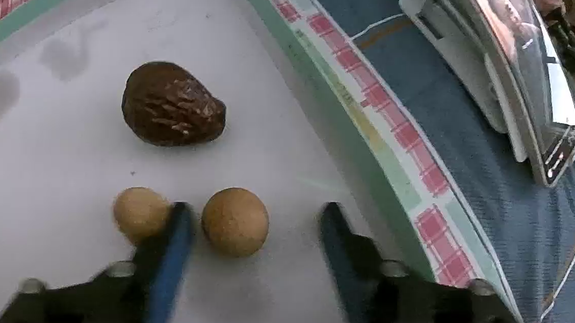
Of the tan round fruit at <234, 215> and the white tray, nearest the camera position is the tan round fruit.
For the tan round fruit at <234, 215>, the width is 0.025m.
